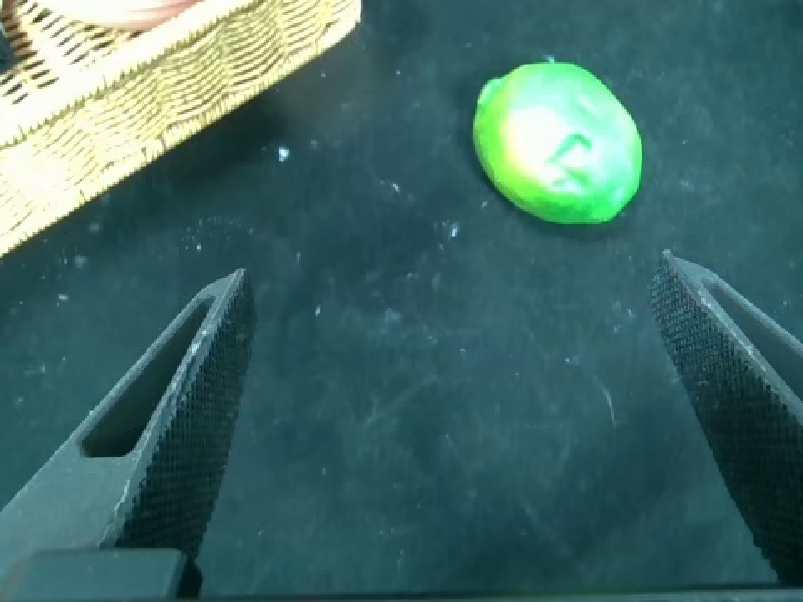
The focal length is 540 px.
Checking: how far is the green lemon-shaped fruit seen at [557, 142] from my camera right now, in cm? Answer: 23.0 centimeters
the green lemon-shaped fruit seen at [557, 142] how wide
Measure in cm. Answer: 7.5 centimeters
